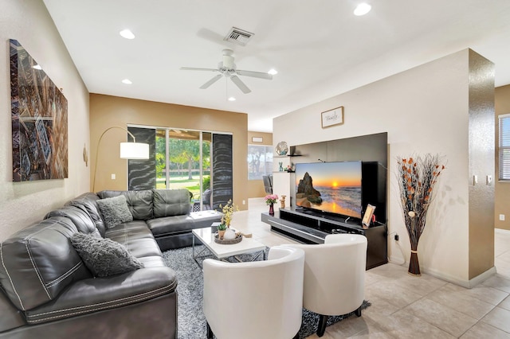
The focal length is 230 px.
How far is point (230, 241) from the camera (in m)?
2.62
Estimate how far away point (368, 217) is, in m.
3.06
